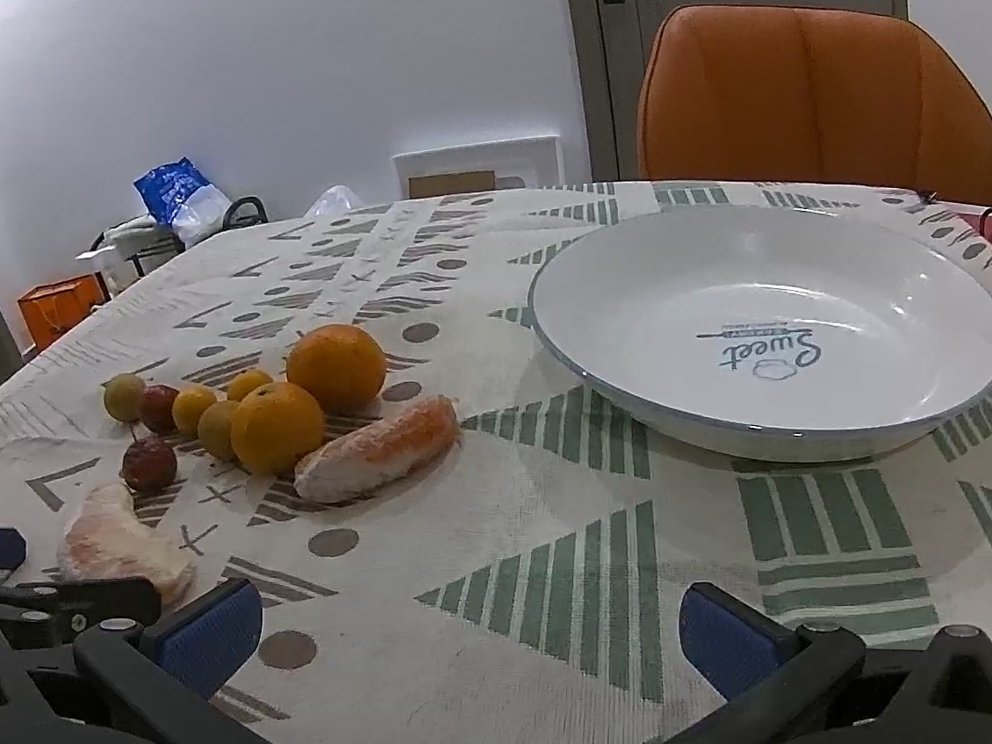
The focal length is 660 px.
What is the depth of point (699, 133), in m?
0.620
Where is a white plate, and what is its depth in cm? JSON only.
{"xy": [753, 333], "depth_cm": 27.6}
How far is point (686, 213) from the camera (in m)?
0.322
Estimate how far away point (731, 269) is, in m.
0.311
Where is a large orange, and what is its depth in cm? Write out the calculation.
Pixel: (334, 361)
Edge pixels: (302, 337), (377, 394)
Apparent size = sqrt((377 - 302)^2 + (394 - 337)^2) = 94 px
Physical size: about 4.1 cm
Distance = focal length * physical size / apparent size = 660 * 4.1 / 94 = 28.8 cm
